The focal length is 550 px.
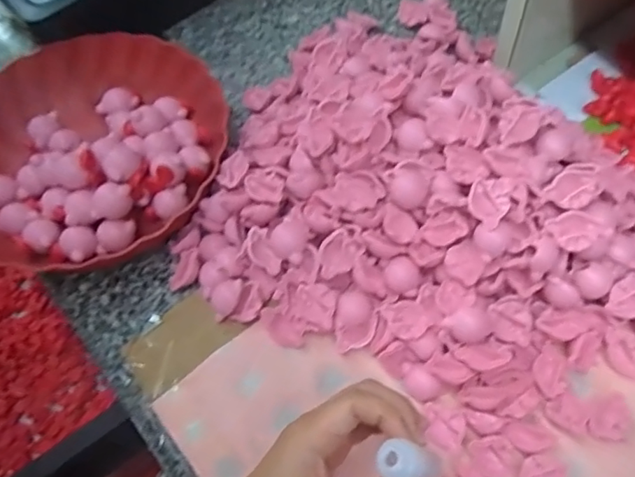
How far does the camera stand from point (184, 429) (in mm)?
409

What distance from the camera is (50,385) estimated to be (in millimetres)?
689

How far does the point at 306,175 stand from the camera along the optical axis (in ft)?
1.426

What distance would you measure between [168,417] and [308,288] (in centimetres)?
13.6

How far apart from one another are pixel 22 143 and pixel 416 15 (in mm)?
410

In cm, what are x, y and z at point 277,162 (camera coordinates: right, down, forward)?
(-3.2, -6.3, 46.3)

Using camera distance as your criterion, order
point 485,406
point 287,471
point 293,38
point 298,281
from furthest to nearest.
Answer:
point 293,38
point 298,281
point 485,406
point 287,471

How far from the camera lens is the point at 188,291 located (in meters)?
0.468

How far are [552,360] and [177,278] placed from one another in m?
0.298

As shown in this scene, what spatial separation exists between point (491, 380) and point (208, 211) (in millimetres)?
259

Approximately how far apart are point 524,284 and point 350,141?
168 mm

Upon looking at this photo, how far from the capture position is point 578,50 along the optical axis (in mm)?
524

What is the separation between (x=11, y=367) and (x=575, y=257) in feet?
2.118

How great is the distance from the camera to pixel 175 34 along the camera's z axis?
0.599 m

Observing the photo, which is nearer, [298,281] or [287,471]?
[287,471]

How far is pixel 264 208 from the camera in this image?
44.0cm

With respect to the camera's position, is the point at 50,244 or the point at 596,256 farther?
the point at 50,244

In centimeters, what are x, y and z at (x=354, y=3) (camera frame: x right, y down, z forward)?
(4.2, -25.6, 60.6)

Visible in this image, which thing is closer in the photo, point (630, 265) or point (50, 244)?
point (630, 265)

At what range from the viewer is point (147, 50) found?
549 millimetres

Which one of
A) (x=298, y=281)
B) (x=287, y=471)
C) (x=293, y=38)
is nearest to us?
(x=287, y=471)

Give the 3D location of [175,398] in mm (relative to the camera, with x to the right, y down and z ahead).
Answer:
(-103, 118, 421)

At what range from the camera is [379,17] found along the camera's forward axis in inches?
23.41
